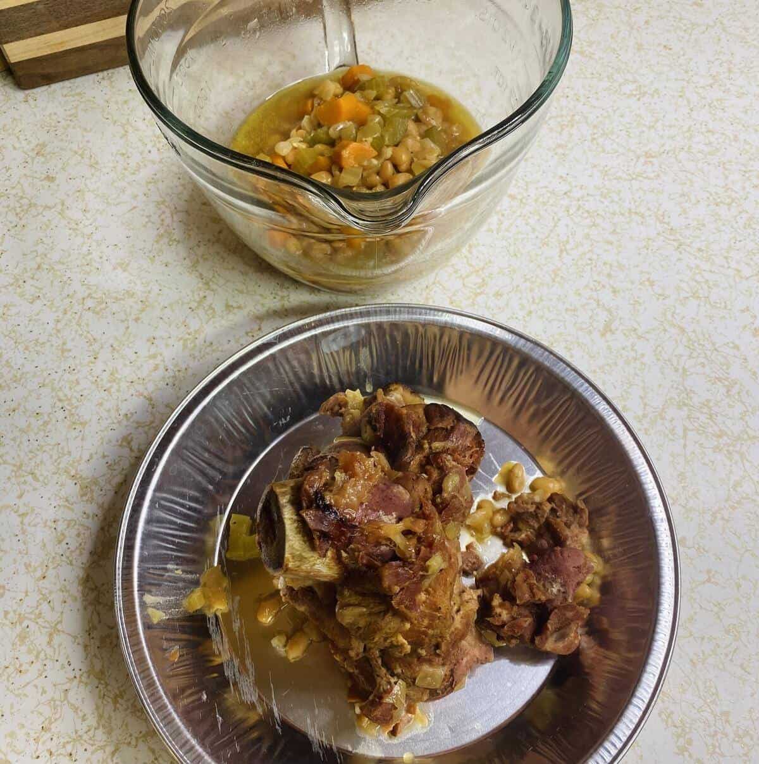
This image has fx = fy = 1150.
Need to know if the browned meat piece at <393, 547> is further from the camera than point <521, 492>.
No.
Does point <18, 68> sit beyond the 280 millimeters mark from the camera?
Yes.
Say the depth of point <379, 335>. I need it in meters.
It's about 0.531 meters away.
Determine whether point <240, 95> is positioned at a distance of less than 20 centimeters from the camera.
No.
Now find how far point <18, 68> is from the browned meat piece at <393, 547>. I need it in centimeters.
I get 37.0 centimeters.
